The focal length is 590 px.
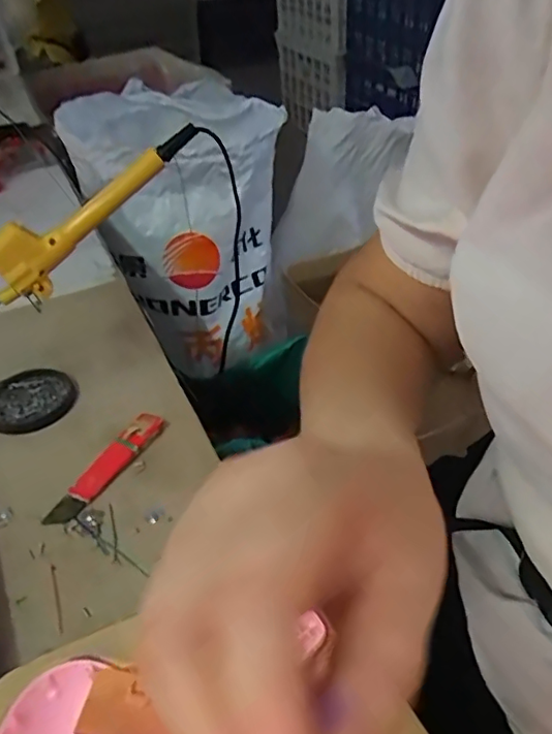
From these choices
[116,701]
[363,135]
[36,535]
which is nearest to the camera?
[116,701]

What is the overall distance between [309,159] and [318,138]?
0.134ft

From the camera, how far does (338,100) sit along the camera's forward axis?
8.796 feet

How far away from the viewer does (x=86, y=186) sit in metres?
0.79

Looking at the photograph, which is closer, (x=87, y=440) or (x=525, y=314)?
(x=525, y=314)

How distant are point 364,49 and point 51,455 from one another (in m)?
2.43

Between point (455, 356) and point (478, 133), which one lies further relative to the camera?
point (455, 356)

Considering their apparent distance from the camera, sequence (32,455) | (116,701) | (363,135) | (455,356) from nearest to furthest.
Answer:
(116,701) → (455,356) → (32,455) → (363,135)

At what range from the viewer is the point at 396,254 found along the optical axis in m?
0.32

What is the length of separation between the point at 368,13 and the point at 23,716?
258.2 cm

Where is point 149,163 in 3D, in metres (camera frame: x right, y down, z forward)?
(-0.087, -0.140, 0.405)

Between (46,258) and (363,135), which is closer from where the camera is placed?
(46,258)

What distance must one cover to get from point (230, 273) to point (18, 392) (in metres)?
0.47

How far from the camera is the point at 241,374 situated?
35.54 inches

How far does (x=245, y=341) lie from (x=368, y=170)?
41.9cm

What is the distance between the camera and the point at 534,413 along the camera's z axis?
8.56 inches

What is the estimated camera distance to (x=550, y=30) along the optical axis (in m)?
0.22

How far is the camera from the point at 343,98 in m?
2.67

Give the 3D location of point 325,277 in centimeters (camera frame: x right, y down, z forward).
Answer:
(8.4, -15.3, 101.0)

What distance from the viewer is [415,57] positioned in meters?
2.18

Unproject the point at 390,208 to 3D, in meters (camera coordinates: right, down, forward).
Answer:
(0.061, -0.085, 0.316)

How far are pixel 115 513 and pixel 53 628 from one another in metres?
0.08

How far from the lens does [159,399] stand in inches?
18.67
